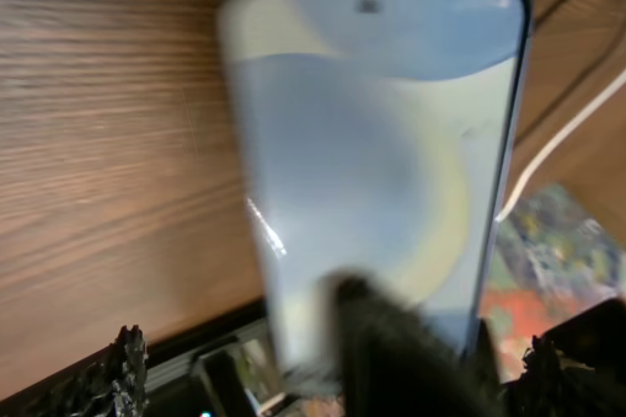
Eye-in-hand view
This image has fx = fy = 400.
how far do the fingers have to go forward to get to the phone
roughly 34 mm
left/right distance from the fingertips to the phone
right by 10 mm
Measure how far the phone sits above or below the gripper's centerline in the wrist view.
up by 60 mm
